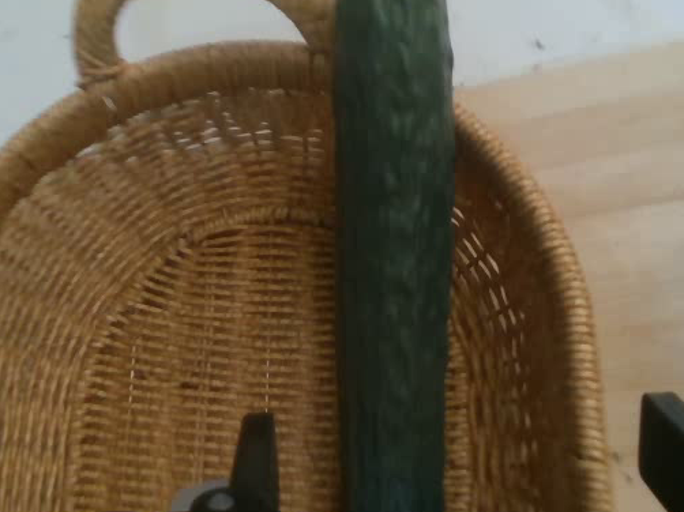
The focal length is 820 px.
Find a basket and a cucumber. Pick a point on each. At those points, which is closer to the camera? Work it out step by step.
Basket: at (119, 293), depth ≈ 37.0 cm
Cucumber: at (394, 60), depth ≈ 25.0 cm
Compare the depths: 25.0 < 37.0
Closer: cucumber
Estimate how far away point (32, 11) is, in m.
0.475
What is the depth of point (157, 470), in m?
0.344
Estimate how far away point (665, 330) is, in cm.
31.6
